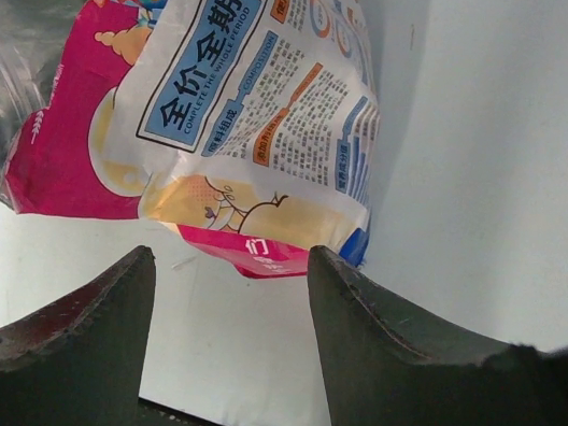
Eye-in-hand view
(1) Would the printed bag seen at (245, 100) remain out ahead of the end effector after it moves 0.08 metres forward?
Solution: Yes.
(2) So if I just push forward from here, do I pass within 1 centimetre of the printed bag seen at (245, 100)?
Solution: No.
